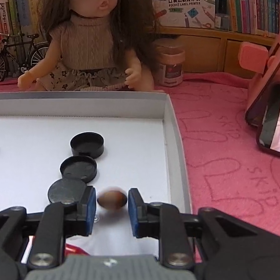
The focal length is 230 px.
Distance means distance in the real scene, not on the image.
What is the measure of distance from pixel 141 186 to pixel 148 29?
245 mm

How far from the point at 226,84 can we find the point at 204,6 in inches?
5.85

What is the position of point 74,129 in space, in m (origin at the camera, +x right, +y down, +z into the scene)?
(-0.076, -0.012, 0.266)

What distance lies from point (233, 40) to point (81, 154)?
1.151 ft

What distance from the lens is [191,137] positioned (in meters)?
0.266

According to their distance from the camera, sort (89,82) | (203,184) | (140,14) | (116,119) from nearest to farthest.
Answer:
(203,184), (116,119), (140,14), (89,82)

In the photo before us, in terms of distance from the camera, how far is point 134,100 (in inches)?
11.00

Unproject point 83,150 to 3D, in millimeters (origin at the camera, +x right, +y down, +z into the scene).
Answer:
(-55, 11, 225)

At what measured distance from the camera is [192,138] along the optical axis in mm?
264

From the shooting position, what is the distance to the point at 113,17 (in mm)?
305

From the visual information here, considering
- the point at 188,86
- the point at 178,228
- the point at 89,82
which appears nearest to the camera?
the point at 178,228

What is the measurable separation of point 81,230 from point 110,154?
0.469 ft

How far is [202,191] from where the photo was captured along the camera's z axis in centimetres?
19.9

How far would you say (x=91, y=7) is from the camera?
0.913ft

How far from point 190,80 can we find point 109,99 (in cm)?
19.5

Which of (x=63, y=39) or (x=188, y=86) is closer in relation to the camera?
(x=63, y=39)

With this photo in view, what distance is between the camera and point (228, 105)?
13.25 inches

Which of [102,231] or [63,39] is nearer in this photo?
[102,231]

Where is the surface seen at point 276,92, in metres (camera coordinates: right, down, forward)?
(0.157, -0.052, 0.230)

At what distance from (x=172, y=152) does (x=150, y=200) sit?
0.052 m

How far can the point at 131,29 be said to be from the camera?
0.315 m

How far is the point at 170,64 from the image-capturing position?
1.175 ft

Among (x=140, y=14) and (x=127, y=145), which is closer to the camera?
(x=127, y=145)
